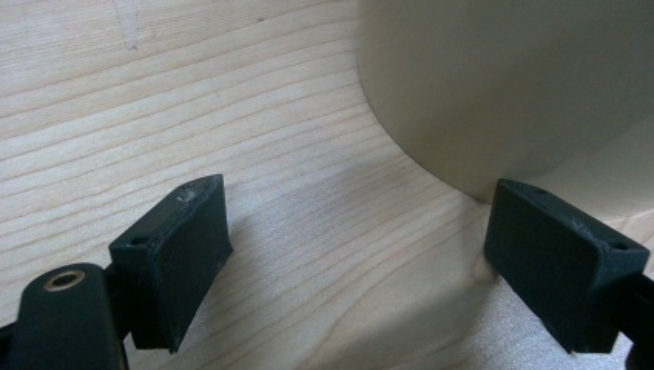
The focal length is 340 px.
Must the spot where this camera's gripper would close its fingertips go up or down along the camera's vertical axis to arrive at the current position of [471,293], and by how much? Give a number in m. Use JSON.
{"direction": "down", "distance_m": 0.024}

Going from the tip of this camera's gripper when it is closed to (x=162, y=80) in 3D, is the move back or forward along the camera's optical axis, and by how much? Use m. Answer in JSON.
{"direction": "forward", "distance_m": 0.020}

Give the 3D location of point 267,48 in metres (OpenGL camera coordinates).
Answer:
(-0.025, 0.058, -0.142)

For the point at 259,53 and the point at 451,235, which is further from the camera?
the point at 259,53

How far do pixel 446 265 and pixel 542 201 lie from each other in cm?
3.6

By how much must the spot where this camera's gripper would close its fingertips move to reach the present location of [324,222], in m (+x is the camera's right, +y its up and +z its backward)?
(-0.010, -0.004, 0.007)

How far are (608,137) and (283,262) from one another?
0.087 meters

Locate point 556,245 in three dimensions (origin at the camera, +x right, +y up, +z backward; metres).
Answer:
(0.046, -0.012, -0.067)

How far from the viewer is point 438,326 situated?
0.093 m

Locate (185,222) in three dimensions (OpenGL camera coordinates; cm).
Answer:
(-3.0, -0.8, -7.2)

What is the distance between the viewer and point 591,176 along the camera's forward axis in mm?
85

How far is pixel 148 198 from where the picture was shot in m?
0.110

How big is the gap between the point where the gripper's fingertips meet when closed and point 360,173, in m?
0.012

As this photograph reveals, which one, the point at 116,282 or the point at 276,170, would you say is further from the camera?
the point at 276,170

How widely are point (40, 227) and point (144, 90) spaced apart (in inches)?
2.36

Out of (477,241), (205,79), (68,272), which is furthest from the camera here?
(205,79)

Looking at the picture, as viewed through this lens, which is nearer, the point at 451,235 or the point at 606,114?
the point at 606,114

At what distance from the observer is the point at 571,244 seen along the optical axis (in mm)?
64

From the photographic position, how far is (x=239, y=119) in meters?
0.125

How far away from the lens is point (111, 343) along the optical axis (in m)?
0.048

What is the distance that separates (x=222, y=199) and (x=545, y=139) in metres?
0.083

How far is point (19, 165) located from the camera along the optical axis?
4.52 inches

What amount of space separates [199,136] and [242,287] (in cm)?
5.7

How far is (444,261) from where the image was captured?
102mm

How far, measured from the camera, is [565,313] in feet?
0.214

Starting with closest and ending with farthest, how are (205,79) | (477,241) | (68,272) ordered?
(68,272)
(477,241)
(205,79)

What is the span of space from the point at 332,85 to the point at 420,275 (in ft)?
0.258
